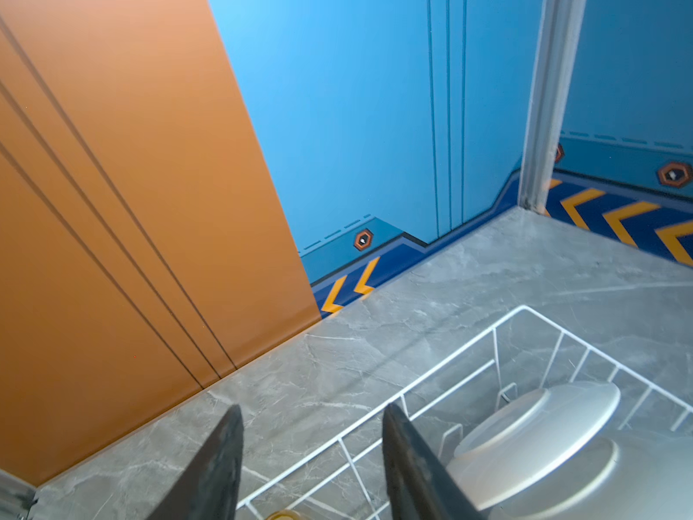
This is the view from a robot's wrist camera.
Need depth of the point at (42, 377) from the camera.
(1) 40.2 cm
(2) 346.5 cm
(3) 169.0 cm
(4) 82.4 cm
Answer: (1)
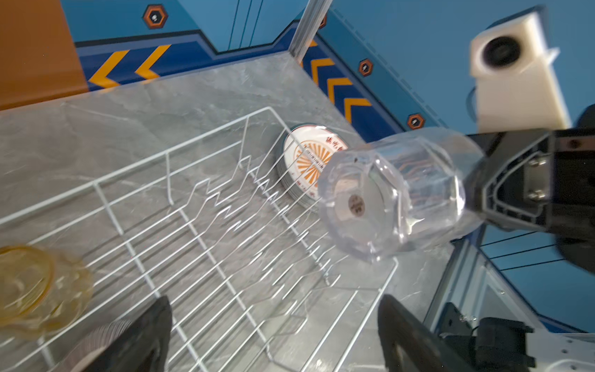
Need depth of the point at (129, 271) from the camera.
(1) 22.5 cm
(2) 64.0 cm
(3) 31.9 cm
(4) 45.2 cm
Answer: (3)
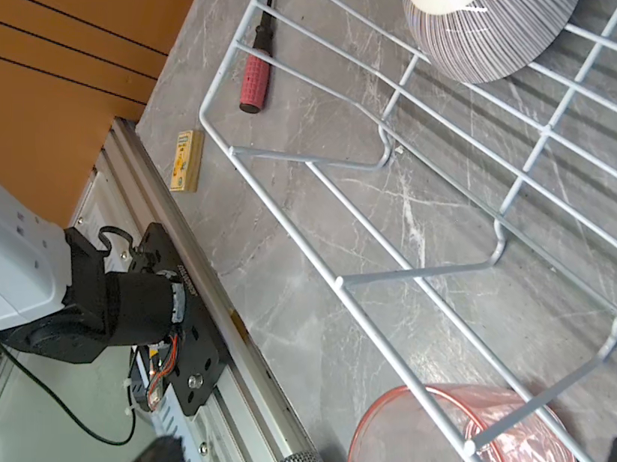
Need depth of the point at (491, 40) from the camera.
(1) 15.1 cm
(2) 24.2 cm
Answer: (2)
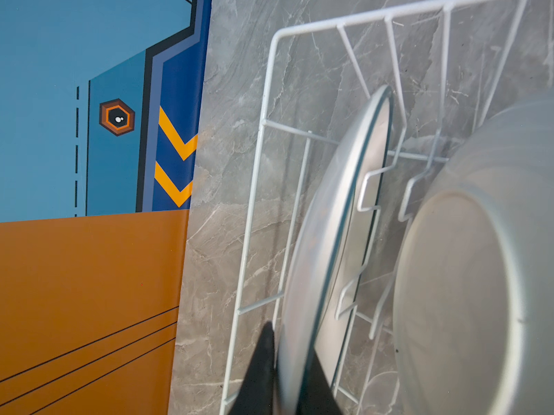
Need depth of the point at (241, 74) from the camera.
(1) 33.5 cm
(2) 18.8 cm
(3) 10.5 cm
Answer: (1)
